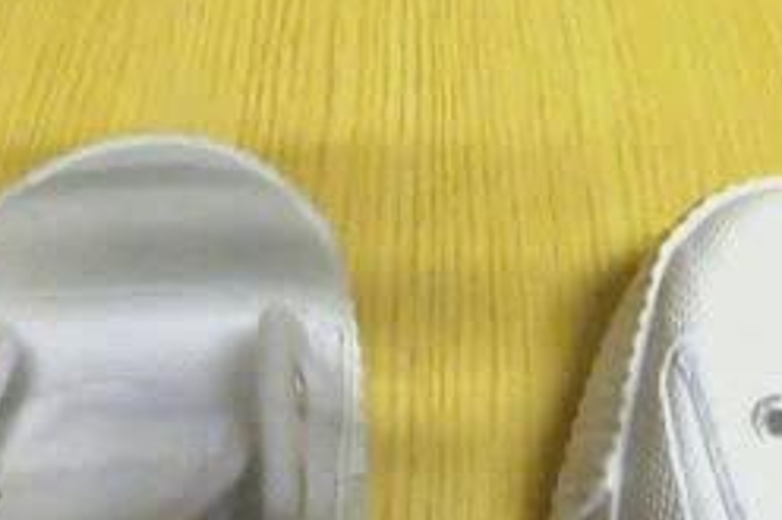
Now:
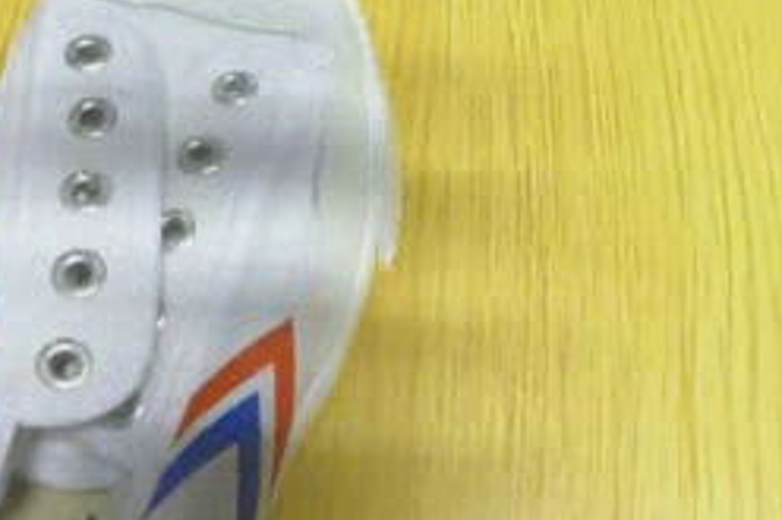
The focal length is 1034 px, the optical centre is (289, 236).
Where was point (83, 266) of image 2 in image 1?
out of view
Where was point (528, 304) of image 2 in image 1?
out of view
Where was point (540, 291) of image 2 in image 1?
out of view
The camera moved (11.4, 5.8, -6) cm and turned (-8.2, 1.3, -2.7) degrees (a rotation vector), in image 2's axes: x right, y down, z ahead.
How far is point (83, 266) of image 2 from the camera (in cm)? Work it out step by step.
Match in image 1: out of view, so can't triangulate
Estimated depth ≈ 19.0 cm
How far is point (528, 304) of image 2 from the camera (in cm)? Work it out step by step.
Match in image 1: out of view, so can't triangulate
Estimated depth ≈ 23.9 cm
